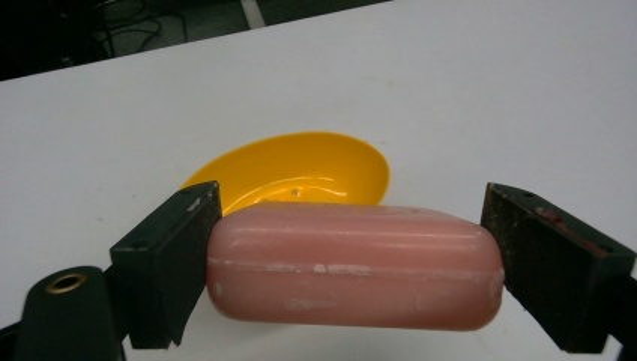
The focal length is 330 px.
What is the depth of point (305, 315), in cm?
7.6
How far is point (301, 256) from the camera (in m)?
0.075
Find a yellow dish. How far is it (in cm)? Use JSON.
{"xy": [314, 166], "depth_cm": 21.2}
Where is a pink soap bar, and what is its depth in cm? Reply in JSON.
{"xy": [377, 266], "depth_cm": 7.4}
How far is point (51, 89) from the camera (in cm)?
29.9
